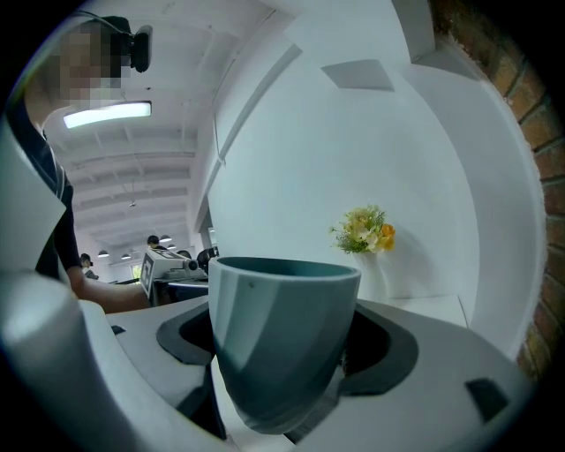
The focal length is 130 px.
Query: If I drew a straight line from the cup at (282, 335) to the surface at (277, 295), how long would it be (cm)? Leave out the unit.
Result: 2.7
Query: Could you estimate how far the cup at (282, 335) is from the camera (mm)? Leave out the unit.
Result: 61
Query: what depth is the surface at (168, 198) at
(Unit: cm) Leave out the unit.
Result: 350.1
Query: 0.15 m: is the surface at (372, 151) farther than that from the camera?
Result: Yes.
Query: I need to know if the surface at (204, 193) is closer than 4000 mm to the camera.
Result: Yes.
